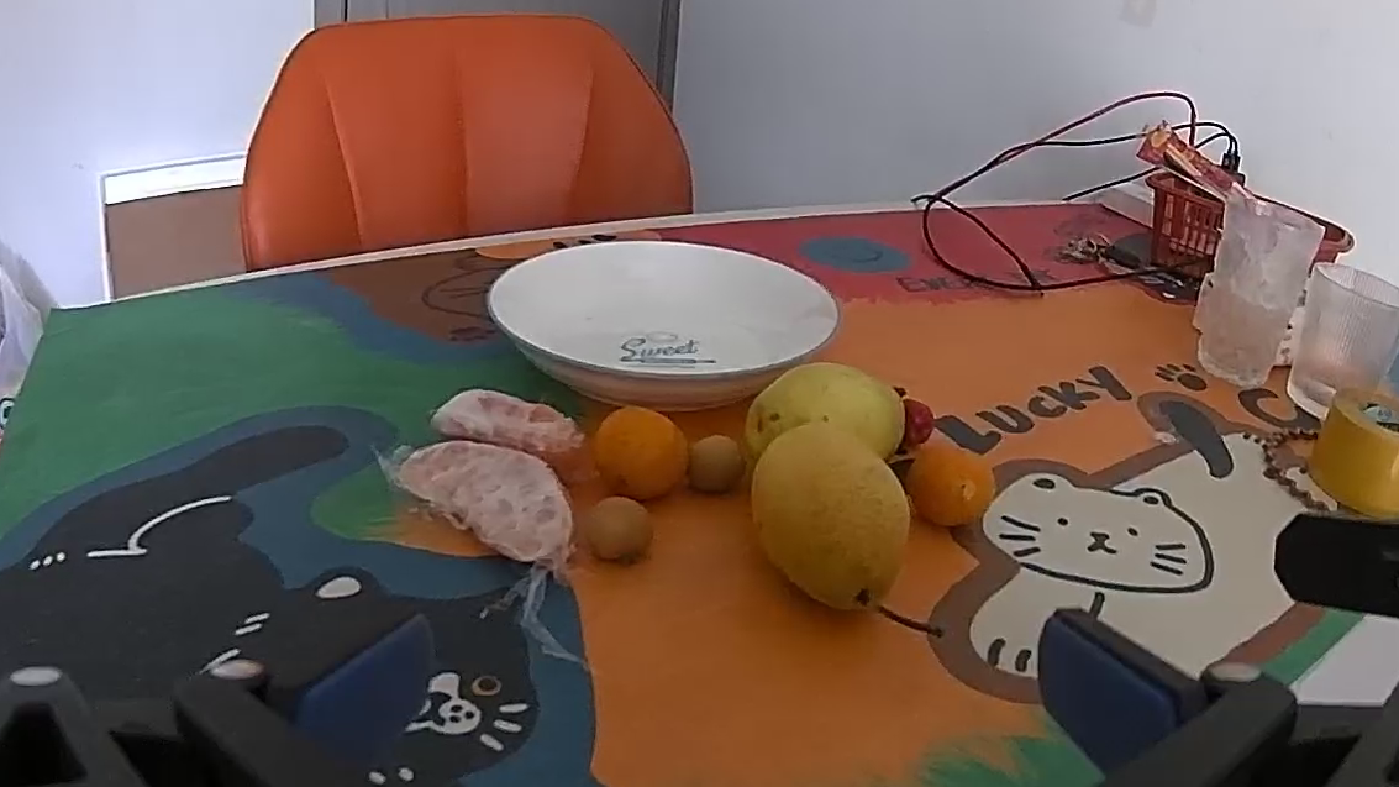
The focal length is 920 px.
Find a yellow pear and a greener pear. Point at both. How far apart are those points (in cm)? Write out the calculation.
Yellow pear: at (831, 514), depth ≈ 34.2 cm
Greener pear: at (831, 405), depth ≈ 40.2 cm
Gap across the image ≈ 4.1 cm
Depth gap = 40.2 - 34.2 = 6.0 cm
Distance = √(gap across the image² + depth gap²) = √(4.1² + 6.0²) = 7.3 cm
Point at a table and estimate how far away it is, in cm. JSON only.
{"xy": [751, 687], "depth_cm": 31.9}
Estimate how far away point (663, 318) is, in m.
0.583
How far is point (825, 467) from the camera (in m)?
0.354
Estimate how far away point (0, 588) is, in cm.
29.6
